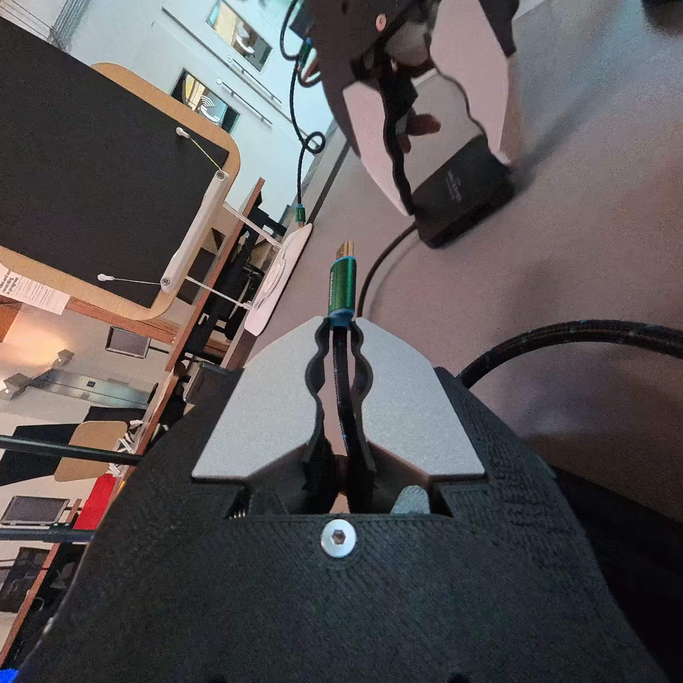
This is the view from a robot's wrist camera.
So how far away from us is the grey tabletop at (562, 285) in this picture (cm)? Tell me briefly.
Close to 13.1 cm.

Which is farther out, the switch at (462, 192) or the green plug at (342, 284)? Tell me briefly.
I'd go with the switch.

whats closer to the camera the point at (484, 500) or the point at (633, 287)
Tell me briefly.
The point at (484, 500) is nearer the lens.

